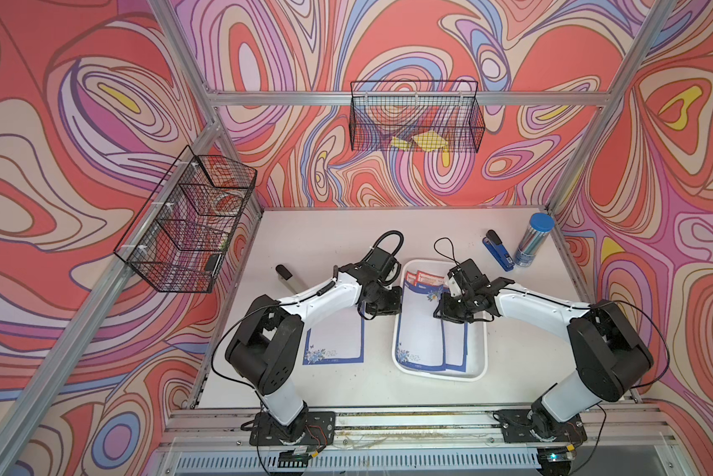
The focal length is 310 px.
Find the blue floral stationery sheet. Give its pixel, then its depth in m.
(332, 339), 0.896 m
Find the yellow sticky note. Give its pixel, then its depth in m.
(428, 140), 0.926 m
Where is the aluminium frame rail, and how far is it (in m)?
(215, 97), 0.890 m
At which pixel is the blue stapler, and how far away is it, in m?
(502, 254), 1.047 m
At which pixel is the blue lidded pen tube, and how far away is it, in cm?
(541, 223), 92.6 cm
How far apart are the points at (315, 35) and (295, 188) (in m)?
0.542
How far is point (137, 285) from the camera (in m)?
0.678
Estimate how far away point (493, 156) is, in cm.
110.2
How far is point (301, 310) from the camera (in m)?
0.500
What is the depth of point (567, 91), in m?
0.925
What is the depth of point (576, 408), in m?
0.571
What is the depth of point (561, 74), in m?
0.895
